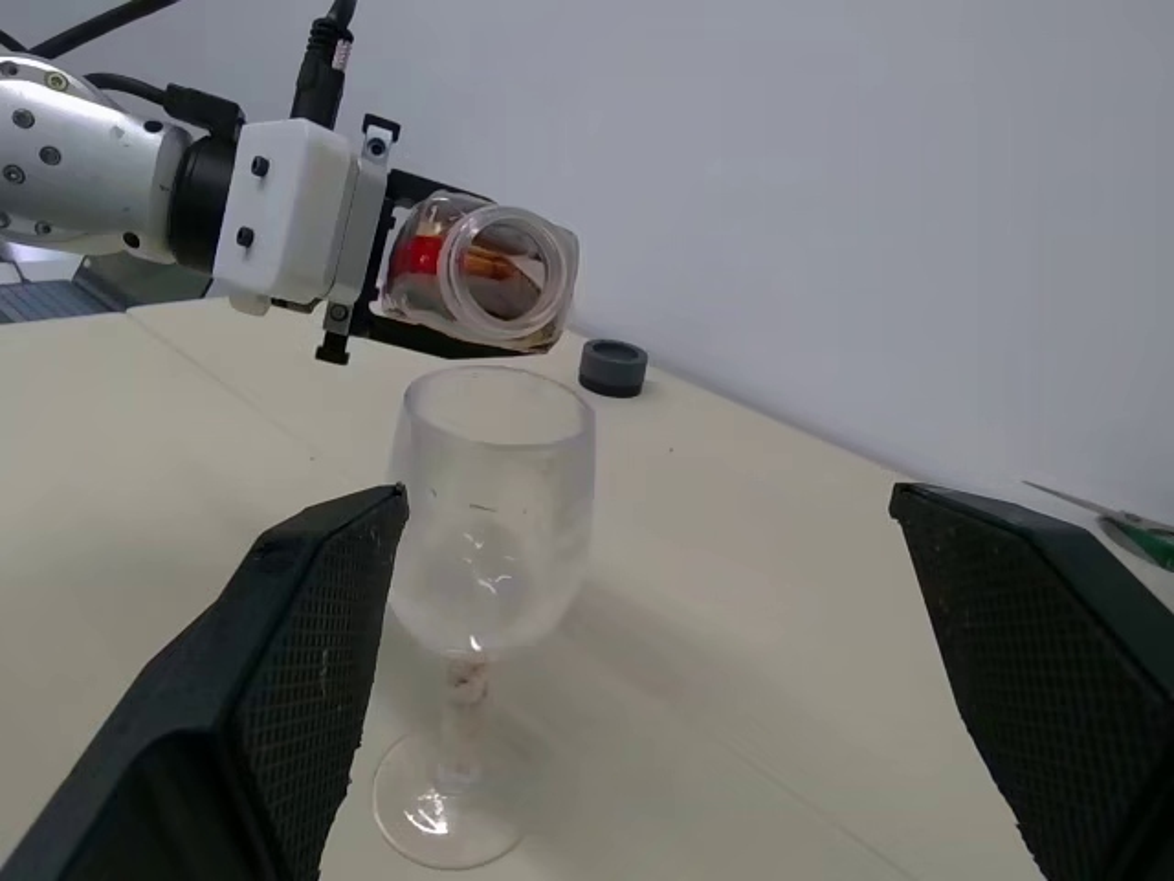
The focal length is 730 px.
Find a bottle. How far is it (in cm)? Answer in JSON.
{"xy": [483, 274], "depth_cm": 21.3}
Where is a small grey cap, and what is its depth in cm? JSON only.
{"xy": [613, 366], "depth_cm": 64.1}
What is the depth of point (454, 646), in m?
0.232
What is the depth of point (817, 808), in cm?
31.2
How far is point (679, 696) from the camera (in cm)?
35.6
